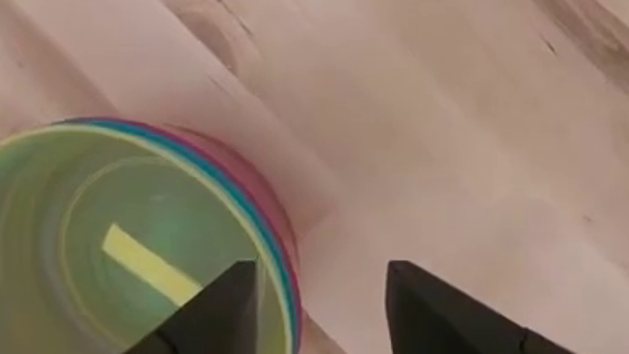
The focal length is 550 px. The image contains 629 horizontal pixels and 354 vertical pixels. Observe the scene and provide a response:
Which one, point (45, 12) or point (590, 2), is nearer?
point (590, 2)

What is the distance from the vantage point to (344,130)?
0.625ft

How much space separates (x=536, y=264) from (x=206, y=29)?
13.8 centimetres

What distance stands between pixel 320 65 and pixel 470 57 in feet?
0.157

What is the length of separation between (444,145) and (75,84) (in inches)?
5.34

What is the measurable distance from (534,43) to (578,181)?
47mm

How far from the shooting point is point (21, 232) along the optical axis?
7.32 inches

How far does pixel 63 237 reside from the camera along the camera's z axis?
0.197m

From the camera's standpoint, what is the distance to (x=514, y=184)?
186mm

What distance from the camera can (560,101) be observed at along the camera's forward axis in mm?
178

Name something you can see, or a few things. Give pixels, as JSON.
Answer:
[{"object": "pink-red bowl", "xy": [264, 193]}]

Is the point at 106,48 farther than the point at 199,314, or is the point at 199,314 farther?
the point at 106,48

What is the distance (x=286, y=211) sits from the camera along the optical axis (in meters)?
0.200

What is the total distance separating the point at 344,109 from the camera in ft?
0.620

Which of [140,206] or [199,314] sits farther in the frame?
[140,206]

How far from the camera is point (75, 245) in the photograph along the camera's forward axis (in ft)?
0.654

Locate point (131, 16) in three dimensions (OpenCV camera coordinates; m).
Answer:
(-0.065, -0.057, 0.192)

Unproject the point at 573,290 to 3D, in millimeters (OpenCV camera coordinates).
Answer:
(87, 38, 191)
